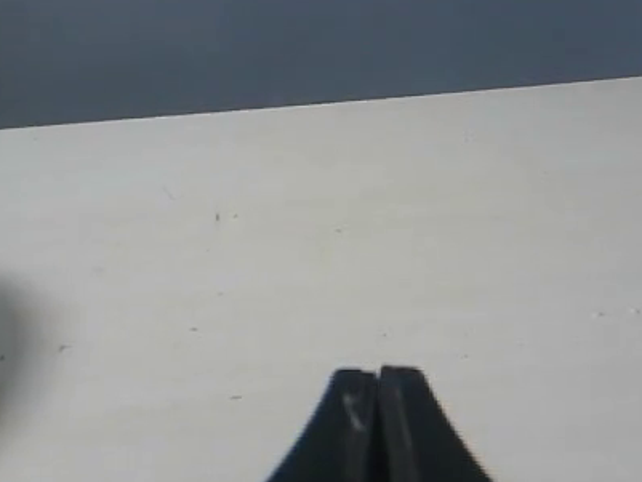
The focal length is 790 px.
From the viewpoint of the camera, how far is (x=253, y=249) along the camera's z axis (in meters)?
0.495

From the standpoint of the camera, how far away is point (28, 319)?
0.456 metres

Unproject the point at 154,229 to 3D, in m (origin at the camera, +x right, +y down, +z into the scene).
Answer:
(-0.107, -0.008, 0.523)

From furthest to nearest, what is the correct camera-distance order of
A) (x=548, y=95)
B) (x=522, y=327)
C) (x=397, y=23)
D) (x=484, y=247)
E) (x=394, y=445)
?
(x=397, y=23) > (x=548, y=95) > (x=484, y=247) > (x=522, y=327) > (x=394, y=445)

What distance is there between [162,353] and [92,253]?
11.5 centimetres

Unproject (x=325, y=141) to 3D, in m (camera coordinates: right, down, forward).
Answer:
(0.004, -0.077, 0.608)

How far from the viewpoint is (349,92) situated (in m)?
0.864

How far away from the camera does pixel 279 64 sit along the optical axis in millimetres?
849

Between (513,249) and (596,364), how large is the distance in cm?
10.5

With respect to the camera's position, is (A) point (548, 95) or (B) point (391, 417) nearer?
(B) point (391, 417)

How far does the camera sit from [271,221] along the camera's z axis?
0.519 metres

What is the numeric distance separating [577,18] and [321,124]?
0.350 metres

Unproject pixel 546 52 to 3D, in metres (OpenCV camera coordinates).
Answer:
(0.243, -0.204, 0.830)

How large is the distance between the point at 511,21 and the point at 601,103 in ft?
0.744

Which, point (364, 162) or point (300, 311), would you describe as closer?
point (300, 311)

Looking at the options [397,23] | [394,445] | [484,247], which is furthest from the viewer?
[397,23]

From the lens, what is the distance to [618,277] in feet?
1.431

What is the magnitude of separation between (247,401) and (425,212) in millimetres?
188

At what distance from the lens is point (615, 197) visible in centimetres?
50.5

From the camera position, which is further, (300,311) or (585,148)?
(585,148)

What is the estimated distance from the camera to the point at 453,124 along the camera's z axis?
615 mm

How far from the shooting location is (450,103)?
646 millimetres

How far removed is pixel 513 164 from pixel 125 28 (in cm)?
47.0
